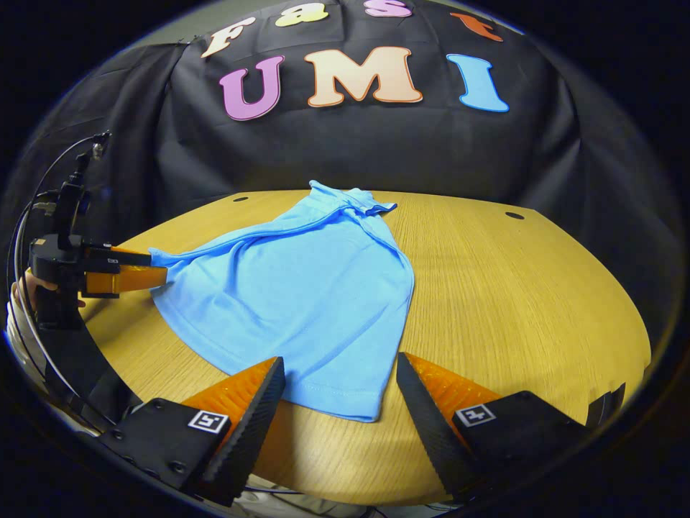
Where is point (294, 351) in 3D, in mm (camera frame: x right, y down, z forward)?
(-39, 82, 164)

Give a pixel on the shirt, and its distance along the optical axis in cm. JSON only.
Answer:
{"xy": [308, 288], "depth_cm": 24.5}

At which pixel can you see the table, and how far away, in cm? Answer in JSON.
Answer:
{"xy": [524, 302], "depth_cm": 18.9}

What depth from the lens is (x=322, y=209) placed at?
0.466 meters

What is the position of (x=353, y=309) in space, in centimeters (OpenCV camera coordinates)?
(0.8, 5.3, 20.9)

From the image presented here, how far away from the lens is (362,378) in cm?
13.8

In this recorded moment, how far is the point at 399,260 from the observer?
0.945 ft

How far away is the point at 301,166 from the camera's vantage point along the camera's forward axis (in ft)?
2.437

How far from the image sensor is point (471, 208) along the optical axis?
21.01 inches

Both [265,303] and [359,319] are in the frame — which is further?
[265,303]

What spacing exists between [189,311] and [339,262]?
19.5 centimetres

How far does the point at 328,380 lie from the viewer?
0.138 metres

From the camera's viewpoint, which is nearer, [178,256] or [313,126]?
[178,256]

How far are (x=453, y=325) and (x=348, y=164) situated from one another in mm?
683

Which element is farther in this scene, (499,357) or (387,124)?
(387,124)

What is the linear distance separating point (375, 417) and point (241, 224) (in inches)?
18.42

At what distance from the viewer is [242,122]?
0.645 m

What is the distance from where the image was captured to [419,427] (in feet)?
0.270

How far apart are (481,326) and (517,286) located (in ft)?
0.331
